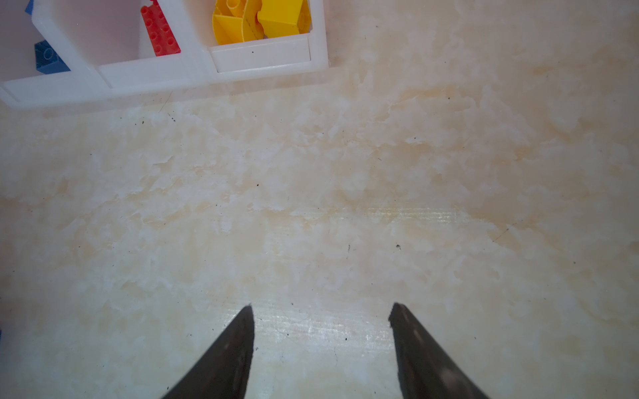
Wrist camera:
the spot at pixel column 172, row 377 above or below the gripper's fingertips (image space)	below
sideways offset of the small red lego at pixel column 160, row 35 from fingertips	left by 0.171 metres
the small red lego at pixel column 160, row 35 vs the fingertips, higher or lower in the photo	higher
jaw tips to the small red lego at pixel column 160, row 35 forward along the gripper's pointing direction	0.226 metres
